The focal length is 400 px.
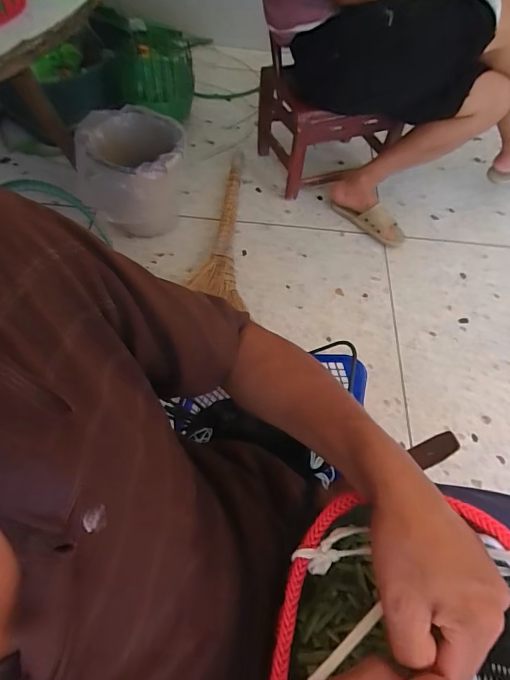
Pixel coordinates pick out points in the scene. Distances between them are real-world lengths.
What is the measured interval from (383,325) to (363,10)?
0.741 meters

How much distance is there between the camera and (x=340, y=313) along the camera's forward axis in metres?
1.155

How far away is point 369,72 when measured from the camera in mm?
1113

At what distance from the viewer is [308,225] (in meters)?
1.315

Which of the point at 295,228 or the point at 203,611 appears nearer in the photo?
the point at 203,611

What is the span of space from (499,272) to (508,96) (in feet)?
1.558

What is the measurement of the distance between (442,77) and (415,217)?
1.332 ft

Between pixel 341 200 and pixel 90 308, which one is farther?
pixel 341 200

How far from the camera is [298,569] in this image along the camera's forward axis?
308mm

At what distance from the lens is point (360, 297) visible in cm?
117.4

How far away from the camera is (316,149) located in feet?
4.811

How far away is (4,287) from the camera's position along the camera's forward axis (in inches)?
8.15

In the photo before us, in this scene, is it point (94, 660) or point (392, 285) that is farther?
point (392, 285)

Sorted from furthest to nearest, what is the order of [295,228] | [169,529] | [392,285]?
[295,228] > [392,285] > [169,529]

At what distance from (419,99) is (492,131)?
22.05 inches

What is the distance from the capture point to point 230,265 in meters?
1.163

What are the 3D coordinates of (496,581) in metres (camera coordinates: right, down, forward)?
(0.150, 0.149, 0.250)

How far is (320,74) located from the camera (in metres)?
1.214

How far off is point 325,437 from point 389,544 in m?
0.099

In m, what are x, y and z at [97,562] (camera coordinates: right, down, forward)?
(-0.082, 0.116, 0.211)

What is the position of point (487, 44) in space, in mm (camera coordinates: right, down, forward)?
(552, -703, 961)

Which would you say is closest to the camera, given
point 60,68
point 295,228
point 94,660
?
point 94,660

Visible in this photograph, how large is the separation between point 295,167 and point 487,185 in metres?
0.709
